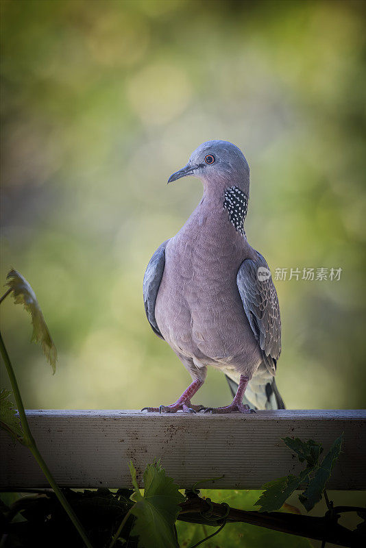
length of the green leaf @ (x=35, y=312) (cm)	7.7
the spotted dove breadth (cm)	11.8
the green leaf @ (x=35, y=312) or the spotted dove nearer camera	green leaf
